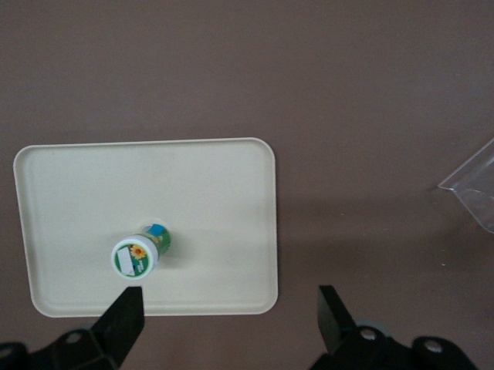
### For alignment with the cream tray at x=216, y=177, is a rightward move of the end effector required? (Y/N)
N.

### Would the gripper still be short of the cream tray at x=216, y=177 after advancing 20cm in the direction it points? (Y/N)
Y.

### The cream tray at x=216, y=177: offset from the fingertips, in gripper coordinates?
4.2cm left; 2.8cm up; 28.9cm forward.

